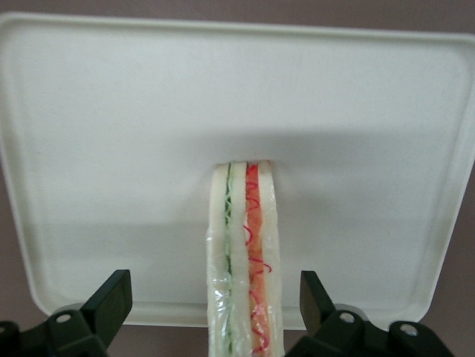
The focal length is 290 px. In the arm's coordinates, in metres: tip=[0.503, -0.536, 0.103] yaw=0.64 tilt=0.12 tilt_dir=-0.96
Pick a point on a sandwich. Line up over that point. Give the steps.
Sandwich: at (245, 260)
Where the gripper would land: (221, 241)
Offset right in the image ~ 0.016 m
Offset up in the image ~ -0.011 m
Image right, in the arm's axes = (cos(yaw), sin(yaw)) = (cos(0.64), sin(0.64)) = (0.802, 0.597)
Image up, in the arm's axes = (-sin(yaw), cos(yaw)) = (-0.597, 0.802)
Move = offset right * image right + offset up * image up = 0.016 * (0.802, 0.597) + (-0.011) * (-0.597, 0.802) = (0.019, 0.001) m
Goal = tip + move = (0.503, -0.536) + (0.019, 0.001) = (0.522, -0.535) m
Length of the move = sqrt(0.019**2 + 0.001**2) = 0.019 m
Lined up before the move (within 0.02 m)? 0.019 < 0.02, so yes
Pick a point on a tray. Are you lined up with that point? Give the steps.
Tray: at (112, 111)
Where the gripper would land: (221, 241)
Offset right in the image ~ -0.087 m
Offset up in the image ~ 0.087 m
Image right, in the arm's axes = (cos(yaw), sin(yaw)) = (cos(0.64), sin(0.64)) = (0.802, 0.597)
Image up, in the arm's axes = (-sin(yaw), cos(yaw)) = (-0.597, 0.802)
Move = offset right * image right + offset up * image up = -0.087 * (0.802, 0.597) + 0.087 * (-0.597, 0.802) = (-0.122, 0.018) m
Goal = tip + move = (0.503, -0.536) + (-0.122, 0.018) = (0.381, -0.518) m
Length of the move = sqrt((-0.122)**2 + 0.018**2) = 0.123 m
Lined up (within 0.02 m)? 0.123 >= 0.02, so no
